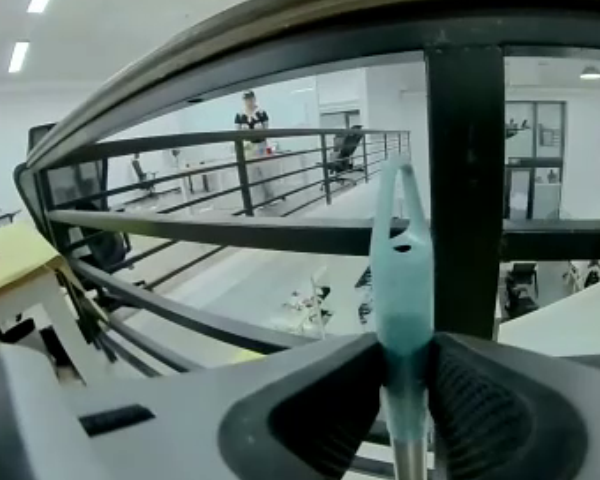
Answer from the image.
### Along the viewing direction, how far away is the spot at (x=311, y=2), in centimeters?
17.2 centimeters

### Along the viewing direction, how far away is the spot at (x=480, y=97), in centimeters?
14.3 centimeters

### Along the viewing direction, how far away is the broom at (x=403, y=263), in centimeters?
8.7 centimeters

### Along the viewing direction, how far away is the spot at (x=281, y=75), in centimeters?
23.2 centimeters

### Along the viewing direction, how far away is the spot at (x=263, y=383), in centimeters?
7.9 centimeters

### Along the viewing direction, how far away is the spot at (x=267, y=336), in centimeters?
41.5 centimeters

### Give the depth of the spot at (x=526, y=11) relative to the camera. (Unit: centimeters)
9.5 centimeters

### The spot at (x=595, y=41) — depth, in centimeters?
7.5 centimeters

